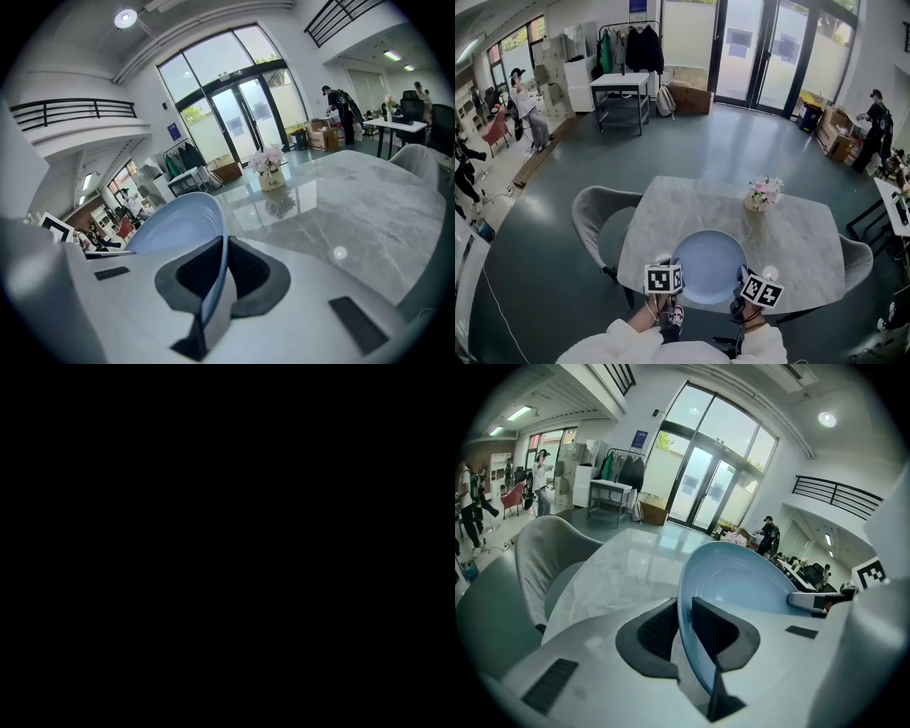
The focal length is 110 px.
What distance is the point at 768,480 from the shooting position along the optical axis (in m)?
2.521

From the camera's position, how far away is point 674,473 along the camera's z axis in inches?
98.74

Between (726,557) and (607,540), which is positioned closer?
(726,557)

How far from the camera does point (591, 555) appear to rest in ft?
1.430

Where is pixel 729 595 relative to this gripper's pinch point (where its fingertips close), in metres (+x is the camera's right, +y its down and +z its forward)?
(0.058, 0.018, 0.031)

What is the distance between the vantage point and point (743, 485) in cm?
284.9

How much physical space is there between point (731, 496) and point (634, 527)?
284.8 centimetres

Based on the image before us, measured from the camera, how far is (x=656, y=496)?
2709mm

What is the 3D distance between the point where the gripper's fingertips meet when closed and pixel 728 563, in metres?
0.082

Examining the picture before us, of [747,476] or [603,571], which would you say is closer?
[603,571]

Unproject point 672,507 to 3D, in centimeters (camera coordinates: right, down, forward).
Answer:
(-32.6, -109.6, 293.5)

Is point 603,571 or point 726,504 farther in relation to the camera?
point 726,504

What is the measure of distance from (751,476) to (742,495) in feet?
2.334

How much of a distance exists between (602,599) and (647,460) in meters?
3.157

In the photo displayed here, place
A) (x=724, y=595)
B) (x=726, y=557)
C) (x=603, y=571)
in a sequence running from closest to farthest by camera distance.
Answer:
(x=724, y=595) < (x=726, y=557) < (x=603, y=571)

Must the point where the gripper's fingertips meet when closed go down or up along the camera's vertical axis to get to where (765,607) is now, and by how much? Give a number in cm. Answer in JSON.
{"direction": "down", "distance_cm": 4.6}

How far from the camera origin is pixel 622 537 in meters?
0.434

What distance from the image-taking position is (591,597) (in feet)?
0.611

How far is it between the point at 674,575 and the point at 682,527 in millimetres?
2806

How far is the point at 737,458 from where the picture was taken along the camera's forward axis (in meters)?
2.399

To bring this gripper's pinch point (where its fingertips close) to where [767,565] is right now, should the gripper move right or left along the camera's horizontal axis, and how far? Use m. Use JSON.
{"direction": "right", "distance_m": 0.132}

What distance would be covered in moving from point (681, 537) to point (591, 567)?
2.241m

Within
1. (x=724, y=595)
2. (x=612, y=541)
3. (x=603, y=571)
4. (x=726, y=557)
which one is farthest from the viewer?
(x=612, y=541)

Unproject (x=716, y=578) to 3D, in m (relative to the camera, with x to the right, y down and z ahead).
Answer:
(0.045, 0.046, 0.146)

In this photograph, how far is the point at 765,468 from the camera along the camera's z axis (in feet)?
8.345

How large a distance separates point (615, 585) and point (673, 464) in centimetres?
310.1

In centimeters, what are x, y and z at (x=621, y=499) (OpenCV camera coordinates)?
(-102.9, -76.3, 153.8)
